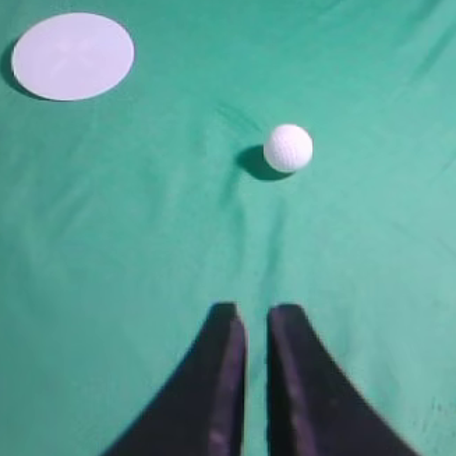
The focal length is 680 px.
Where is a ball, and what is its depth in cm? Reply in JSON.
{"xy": [290, 148], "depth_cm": 54.4}
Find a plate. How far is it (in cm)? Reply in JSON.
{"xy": [73, 55], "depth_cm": 68.8}
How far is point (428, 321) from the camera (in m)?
0.469
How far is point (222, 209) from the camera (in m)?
0.547
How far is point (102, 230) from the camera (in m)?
0.538
